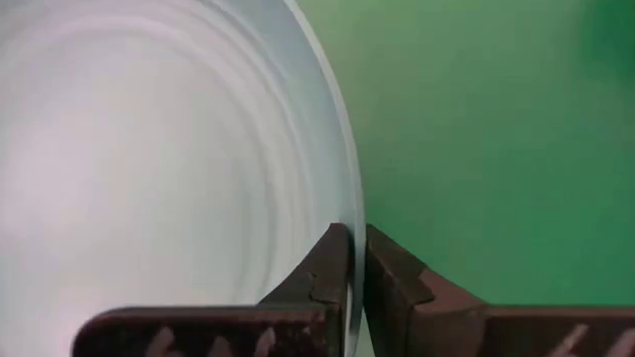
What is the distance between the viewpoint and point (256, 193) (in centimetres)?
14.2

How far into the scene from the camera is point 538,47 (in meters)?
0.20

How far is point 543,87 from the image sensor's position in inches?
7.83

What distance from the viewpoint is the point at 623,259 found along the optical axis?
0.635 feet

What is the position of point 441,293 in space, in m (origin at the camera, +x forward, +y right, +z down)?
(0.062, 0.024, 0.022)

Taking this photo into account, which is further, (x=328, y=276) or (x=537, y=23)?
(x=537, y=23)

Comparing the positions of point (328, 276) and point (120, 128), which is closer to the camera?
point (328, 276)

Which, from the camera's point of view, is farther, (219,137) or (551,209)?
(551,209)

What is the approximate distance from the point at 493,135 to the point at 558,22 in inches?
3.29

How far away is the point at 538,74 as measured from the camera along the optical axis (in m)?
0.20

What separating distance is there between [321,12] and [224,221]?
0.14 metres

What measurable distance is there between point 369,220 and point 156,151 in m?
0.12

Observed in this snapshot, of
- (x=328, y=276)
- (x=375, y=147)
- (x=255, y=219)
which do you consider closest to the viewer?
(x=328, y=276)

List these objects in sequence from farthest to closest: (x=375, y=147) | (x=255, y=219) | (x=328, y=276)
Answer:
1. (x=375, y=147)
2. (x=255, y=219)
3. (x=328, y=276)

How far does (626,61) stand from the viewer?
201 millimetres

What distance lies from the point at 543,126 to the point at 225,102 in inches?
7.34

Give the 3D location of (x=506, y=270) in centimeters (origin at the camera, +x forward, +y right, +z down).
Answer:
(19.4, 11.4, 5.5)

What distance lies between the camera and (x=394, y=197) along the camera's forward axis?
0.19 meters

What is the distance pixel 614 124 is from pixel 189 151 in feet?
0.81

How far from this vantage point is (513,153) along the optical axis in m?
0.20

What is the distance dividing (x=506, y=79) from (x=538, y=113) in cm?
2.9

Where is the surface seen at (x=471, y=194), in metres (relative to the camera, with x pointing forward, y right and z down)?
(0.196, 0.093, 0.010)

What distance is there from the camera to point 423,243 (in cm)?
19.4
